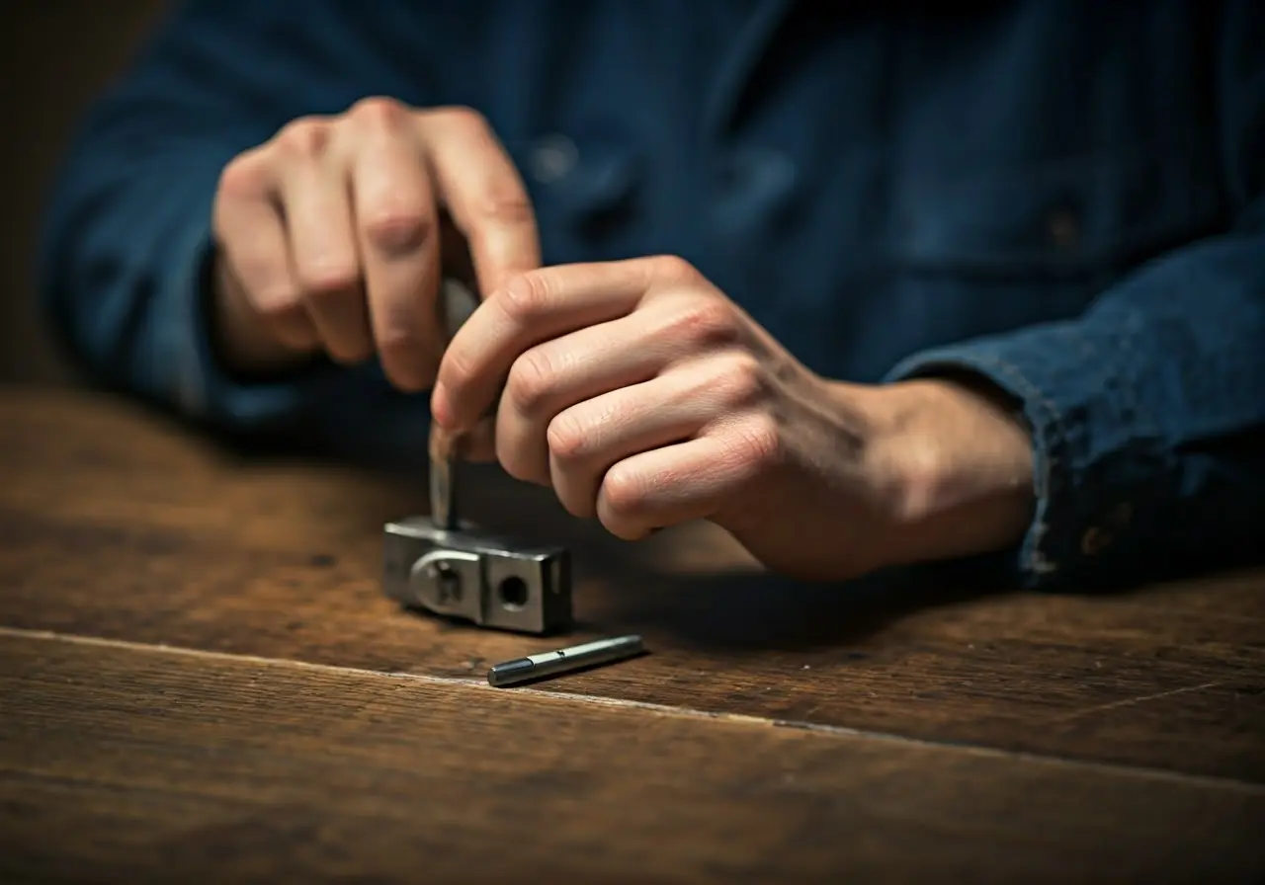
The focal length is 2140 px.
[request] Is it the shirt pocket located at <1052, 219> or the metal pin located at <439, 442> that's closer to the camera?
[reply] The metal pin.
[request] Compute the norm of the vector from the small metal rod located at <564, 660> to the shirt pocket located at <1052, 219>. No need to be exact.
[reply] 32 centimetres.
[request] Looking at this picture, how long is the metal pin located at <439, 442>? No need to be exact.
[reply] 7 centimetres.
